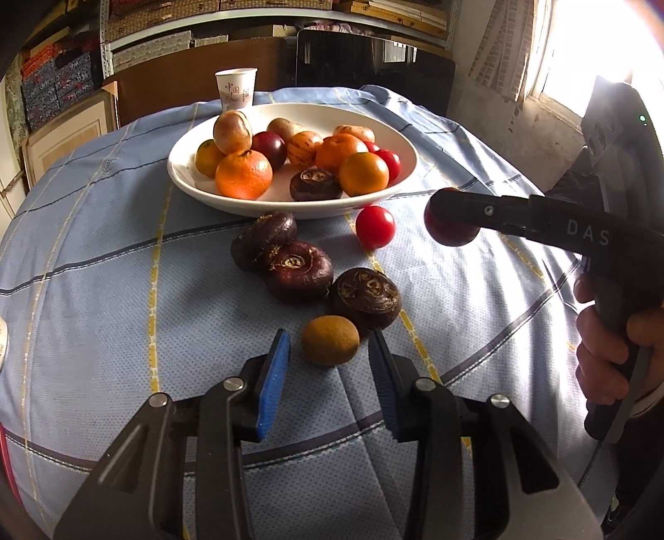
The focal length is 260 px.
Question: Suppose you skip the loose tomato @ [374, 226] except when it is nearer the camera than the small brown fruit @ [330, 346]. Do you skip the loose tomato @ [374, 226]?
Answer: yes

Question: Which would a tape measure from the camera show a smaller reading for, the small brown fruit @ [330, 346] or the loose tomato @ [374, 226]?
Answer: the small brown fruit

